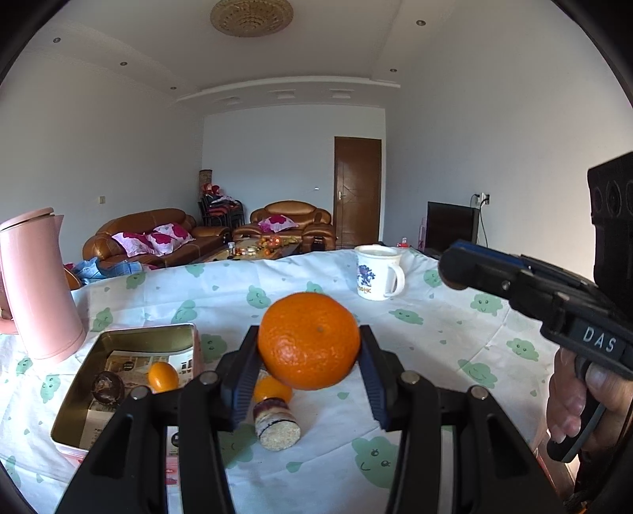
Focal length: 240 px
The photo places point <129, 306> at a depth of 36.0 cm.
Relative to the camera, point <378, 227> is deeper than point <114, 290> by 404.9 cm.
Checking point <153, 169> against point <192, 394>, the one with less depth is point <192, 394>.
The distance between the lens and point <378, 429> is 18.8 cm.
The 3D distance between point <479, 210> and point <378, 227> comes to 322.8 cm.
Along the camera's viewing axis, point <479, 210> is 122.1 cm out.
